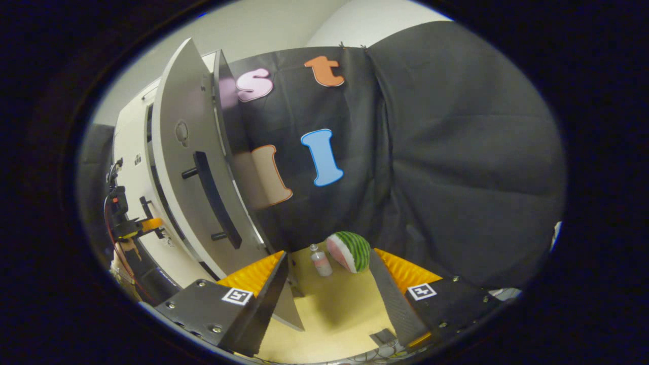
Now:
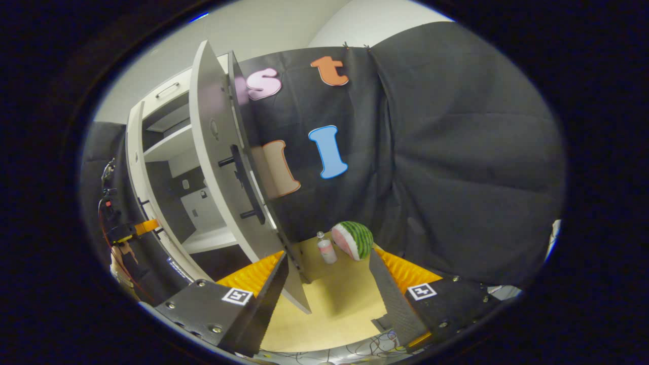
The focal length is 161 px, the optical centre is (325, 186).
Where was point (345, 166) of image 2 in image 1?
[340, 172]
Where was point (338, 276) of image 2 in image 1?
[334, 290]
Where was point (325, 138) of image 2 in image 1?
[318, 142]
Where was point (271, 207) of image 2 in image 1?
[256, 219]
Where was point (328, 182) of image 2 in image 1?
[322, 190]
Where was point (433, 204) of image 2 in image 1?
[434, 212]
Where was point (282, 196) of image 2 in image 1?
[272, 205]
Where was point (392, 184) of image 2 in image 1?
[390, 191]
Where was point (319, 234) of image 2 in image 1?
[313, 247]
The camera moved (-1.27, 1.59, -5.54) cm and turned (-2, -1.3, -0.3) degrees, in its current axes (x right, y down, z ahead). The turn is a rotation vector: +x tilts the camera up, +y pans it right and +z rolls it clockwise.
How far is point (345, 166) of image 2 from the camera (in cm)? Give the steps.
Match in image 1: (340, 172)
Lens distortion: small
Corrected for the turn = (340, 172) rotated by (2, 1.3, 0.3) degrees = (344, 166)
Parallax in x = 344 - 345 = -1 px, too small to triangulate
Depth ~ 83.6 cm
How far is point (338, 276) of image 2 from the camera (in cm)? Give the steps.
Match in image 1: (334, 290)
Lens distortion: too large to triangulate
Depth ~ 58.4 cm
